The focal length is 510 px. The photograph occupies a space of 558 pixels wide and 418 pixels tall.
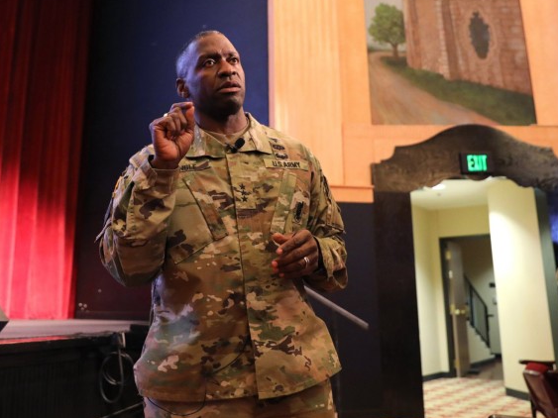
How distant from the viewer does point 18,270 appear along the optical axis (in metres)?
3.80

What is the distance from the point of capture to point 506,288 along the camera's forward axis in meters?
5.82

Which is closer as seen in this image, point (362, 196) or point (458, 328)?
point (362, 196)

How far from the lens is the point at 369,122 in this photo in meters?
5.02

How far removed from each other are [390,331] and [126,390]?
2.57 metres

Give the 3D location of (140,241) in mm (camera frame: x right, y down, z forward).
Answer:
(-242, 56, 883)

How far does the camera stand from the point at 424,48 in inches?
219

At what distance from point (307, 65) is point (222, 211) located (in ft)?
13.6

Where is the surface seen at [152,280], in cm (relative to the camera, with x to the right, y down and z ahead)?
(-25, 14, 100)

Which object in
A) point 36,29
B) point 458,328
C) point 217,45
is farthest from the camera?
point 458,328

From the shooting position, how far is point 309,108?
4.80 metres

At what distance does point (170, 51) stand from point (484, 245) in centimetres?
779

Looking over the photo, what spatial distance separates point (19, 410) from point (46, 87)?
313 cm

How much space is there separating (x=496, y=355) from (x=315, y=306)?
732 cm

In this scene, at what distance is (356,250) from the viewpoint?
179 inches

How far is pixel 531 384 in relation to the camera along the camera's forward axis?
3550 mm

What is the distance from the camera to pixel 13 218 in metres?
3.76

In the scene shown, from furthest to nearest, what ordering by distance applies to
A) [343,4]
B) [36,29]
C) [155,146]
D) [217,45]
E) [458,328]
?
[458,328] → [343,4] → [36,29] → [217,45] → [155,146]

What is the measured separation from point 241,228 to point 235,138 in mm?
231

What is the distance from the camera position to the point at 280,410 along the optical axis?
0.90m

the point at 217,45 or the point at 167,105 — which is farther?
the point at 167,105

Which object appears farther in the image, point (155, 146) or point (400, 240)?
point (400, 240)

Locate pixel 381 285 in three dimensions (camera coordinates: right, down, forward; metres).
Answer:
(0.90, 0.68, 4.53)
